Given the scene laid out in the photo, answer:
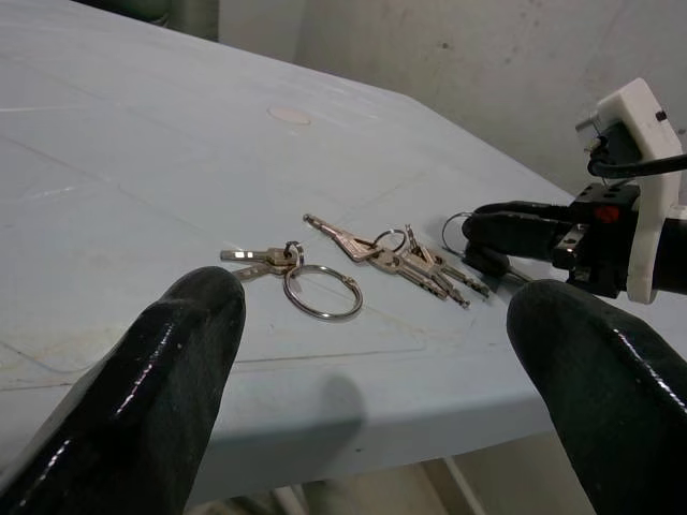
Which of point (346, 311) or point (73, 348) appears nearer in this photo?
point (73, 348)

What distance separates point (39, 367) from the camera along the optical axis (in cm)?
13.9

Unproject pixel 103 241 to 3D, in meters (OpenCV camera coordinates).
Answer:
(-0.116, -0.007, 0.201)

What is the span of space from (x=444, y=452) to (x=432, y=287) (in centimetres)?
9.9

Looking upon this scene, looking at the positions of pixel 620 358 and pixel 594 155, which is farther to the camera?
pixel 594 155

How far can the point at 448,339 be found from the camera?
0.23 metres

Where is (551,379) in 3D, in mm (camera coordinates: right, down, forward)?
(41, 25, 87)

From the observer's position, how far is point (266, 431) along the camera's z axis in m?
0.15

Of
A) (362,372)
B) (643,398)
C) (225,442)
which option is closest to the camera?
(643,398)

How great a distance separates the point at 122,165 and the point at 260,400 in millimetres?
188

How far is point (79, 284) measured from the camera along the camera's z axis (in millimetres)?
174

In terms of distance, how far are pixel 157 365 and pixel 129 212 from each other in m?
0.19

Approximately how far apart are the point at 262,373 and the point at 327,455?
1.57 inches

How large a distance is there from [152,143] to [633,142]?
298 mm

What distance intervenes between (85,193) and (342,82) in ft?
2.12

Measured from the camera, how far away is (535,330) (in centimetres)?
9.3

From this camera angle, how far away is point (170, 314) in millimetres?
72

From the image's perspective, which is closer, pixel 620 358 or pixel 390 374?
pixel 620 358

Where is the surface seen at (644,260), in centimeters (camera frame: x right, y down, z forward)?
(15.3, 0.2, 22.2)

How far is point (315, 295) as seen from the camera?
0.22 m

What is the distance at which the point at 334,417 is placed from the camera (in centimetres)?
16.4

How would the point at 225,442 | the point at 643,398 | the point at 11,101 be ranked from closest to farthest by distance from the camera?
the point at 643,398 < the point at 225,442 < the point at 11,101

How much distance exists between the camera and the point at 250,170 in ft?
1.06
